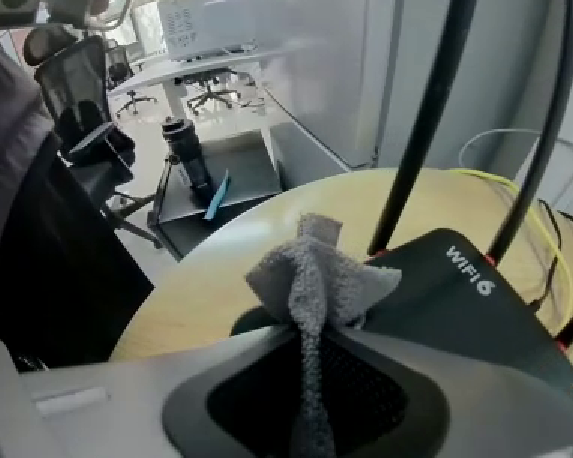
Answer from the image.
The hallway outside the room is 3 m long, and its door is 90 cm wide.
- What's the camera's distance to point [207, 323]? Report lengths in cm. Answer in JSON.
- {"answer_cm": 17.0}
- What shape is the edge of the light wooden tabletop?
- Curved, like a circle
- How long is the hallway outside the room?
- The hallway is 3 m long.
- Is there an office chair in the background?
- Yes, there is an office chair in the background.
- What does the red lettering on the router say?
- The lettering is white; it says WiFi 6.
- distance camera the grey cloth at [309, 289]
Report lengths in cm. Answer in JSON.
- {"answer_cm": 10.4}
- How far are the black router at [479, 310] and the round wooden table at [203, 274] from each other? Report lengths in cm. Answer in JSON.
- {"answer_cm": 21.1}
